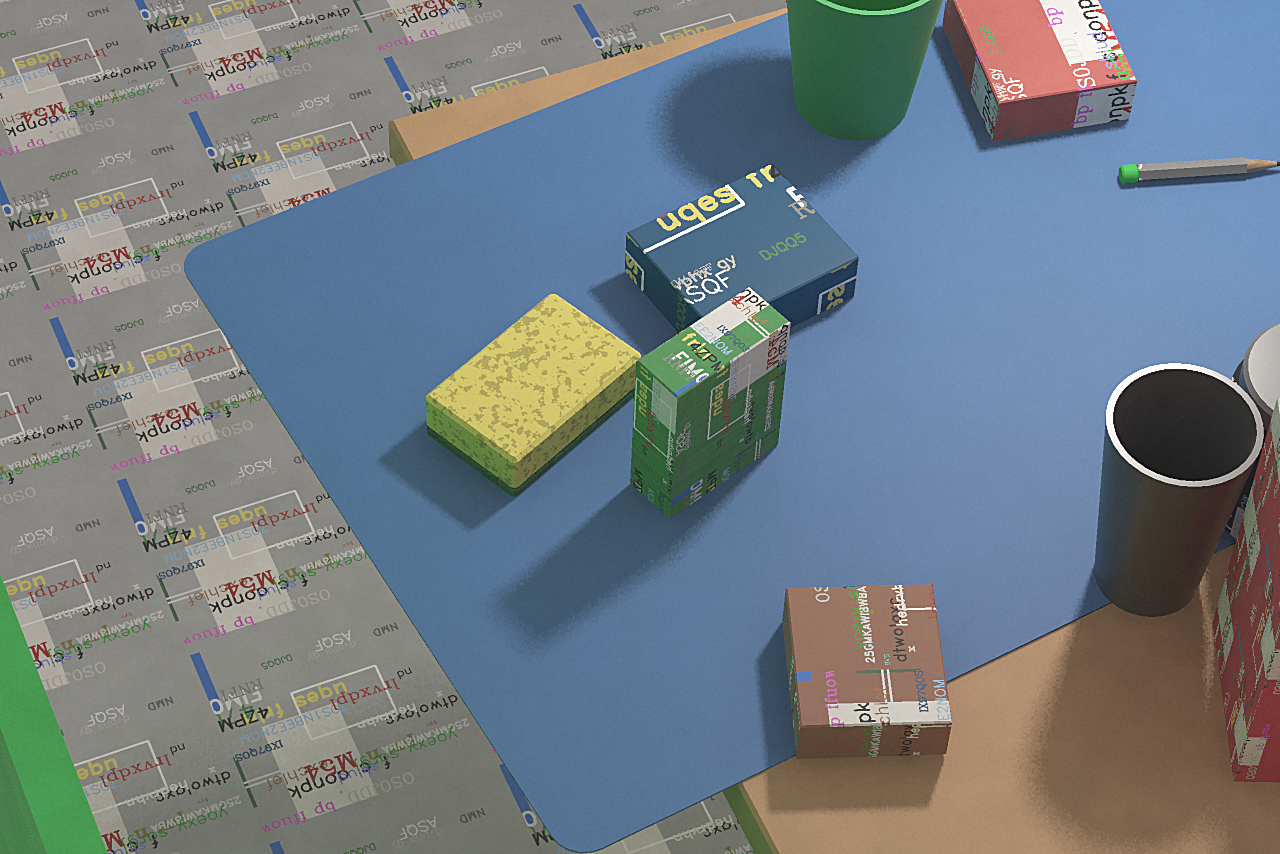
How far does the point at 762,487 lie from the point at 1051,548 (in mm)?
140

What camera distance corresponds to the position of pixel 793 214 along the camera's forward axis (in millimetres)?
1663

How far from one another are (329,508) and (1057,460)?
3.065 ft

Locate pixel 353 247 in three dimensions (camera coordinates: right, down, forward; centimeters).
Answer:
(-14.5, -9.1, 168.1)

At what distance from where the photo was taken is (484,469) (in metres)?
1.588

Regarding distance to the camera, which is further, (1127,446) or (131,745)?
(131,745)

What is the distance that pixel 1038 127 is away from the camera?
174.0 centimetres

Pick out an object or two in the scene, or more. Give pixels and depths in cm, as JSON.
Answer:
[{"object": "cup", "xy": [1158, 512], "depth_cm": 148.0}, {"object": "pencil", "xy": [1192, 169], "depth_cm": 172.2}]

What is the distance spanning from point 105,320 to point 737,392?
1098 mm

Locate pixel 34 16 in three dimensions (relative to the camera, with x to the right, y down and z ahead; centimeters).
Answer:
(-49.9, -33.9, 274.5)

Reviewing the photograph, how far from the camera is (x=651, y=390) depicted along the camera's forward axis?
1.524m

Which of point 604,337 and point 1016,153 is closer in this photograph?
point 604,337

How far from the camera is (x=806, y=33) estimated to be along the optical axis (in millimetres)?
1684

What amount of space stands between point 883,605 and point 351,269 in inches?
13.33

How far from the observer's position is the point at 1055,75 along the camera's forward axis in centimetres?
173.1

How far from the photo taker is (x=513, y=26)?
2.755m

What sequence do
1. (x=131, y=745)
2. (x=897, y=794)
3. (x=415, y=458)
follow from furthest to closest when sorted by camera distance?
(x=131, y=745)
(x=415, y=458)
(x=897, y=794)

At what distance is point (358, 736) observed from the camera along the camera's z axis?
231.5cm
